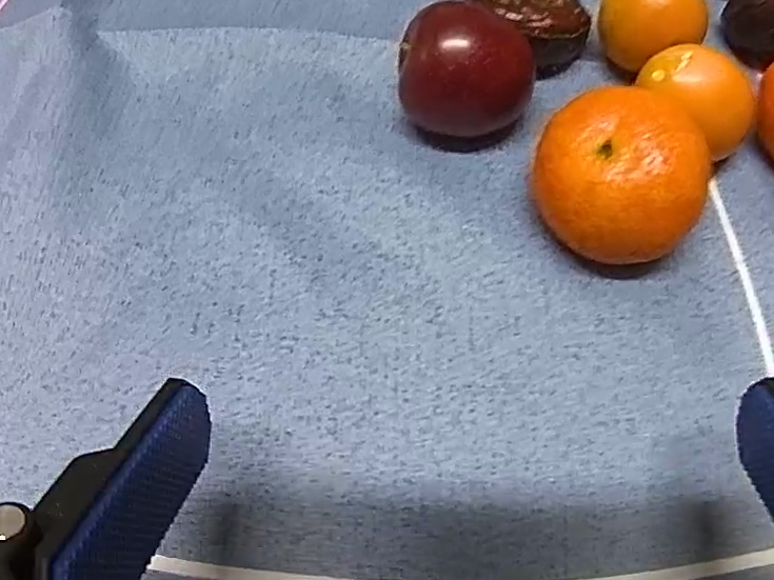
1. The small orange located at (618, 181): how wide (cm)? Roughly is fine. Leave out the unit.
4
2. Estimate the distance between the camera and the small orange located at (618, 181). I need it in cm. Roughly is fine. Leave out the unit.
14
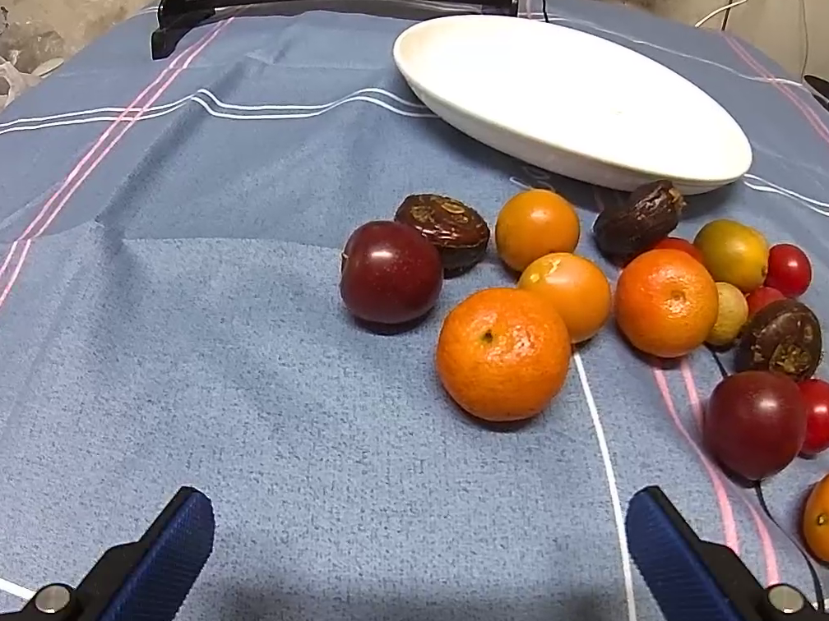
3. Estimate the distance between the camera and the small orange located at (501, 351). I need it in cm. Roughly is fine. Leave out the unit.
15
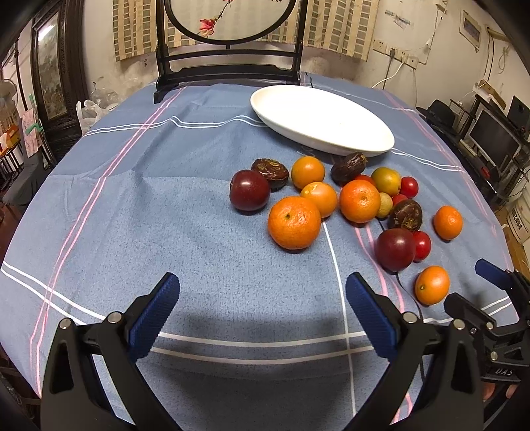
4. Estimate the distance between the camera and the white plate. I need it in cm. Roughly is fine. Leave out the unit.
33
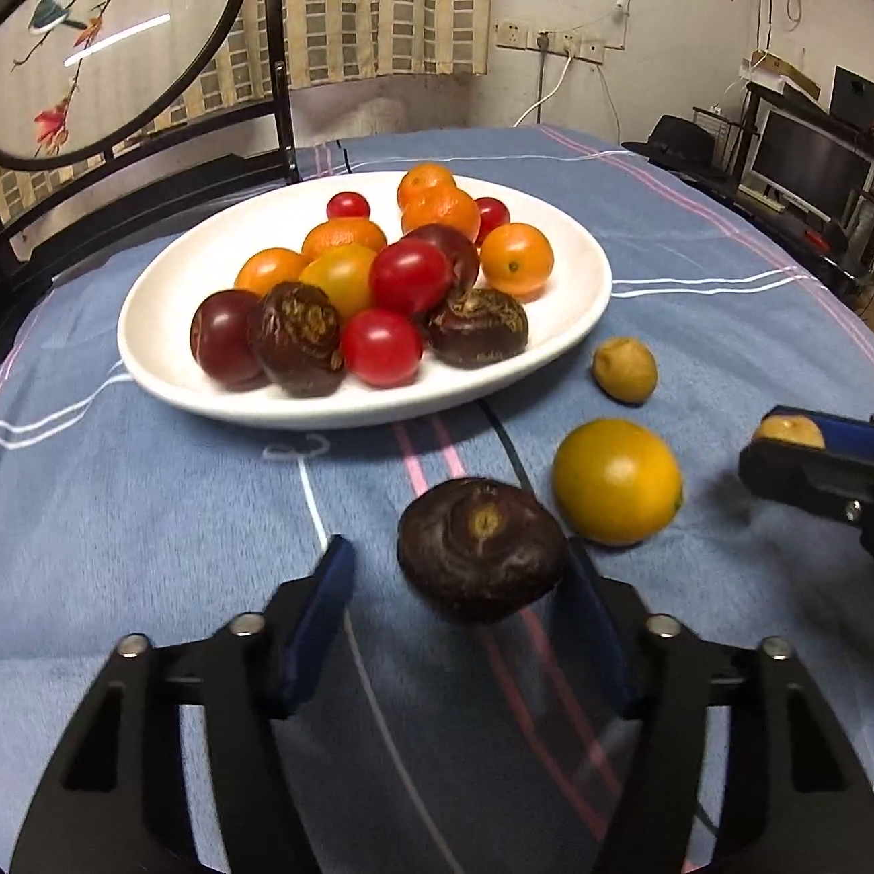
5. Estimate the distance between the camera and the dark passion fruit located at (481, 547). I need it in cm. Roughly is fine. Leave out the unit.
10
